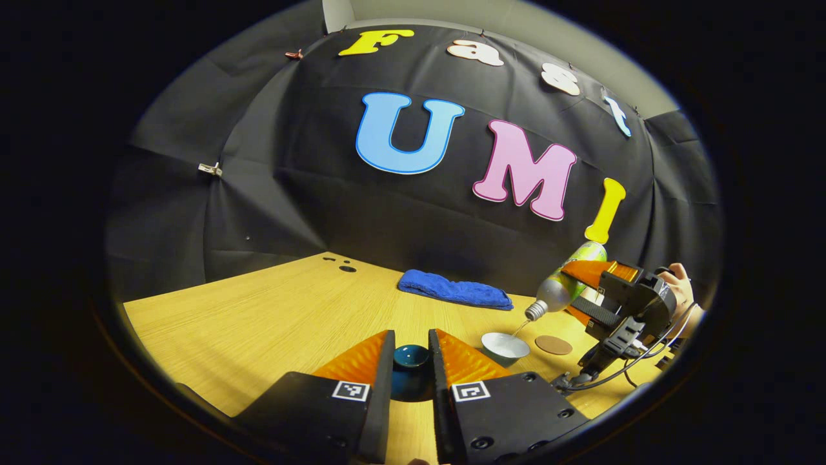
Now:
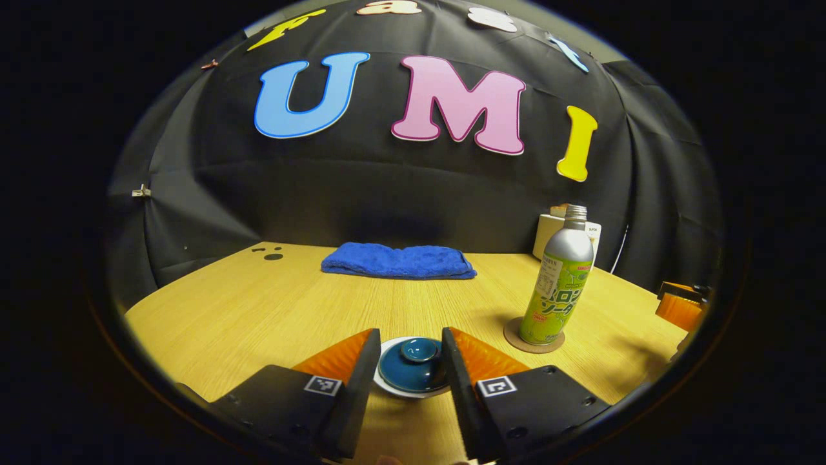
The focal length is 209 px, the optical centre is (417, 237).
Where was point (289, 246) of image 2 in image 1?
[356, 261]
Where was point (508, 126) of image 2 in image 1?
[556, 197]
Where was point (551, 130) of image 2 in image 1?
[587, 200]
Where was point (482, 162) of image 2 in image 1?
[531, 223]
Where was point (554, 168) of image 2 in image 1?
[583, 232]
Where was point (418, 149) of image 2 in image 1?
[488, 207]
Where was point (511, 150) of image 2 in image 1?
[554, 217]
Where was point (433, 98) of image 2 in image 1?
[508, 166]
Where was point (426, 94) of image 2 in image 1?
[503, 161]
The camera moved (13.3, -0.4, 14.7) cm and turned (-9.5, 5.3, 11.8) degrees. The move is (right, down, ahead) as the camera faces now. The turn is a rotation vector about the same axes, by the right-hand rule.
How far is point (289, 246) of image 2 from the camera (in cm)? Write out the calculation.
Same point in image 1: (356, 261)
Lens distortion: too large to triangulate
Estimated depth ≈ 58.4 cm
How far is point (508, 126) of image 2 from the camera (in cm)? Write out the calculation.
Same point in image 1: (556, 197)
Lens distortion: too large to triangulate
Estimated depth ≈ 48.7 cm
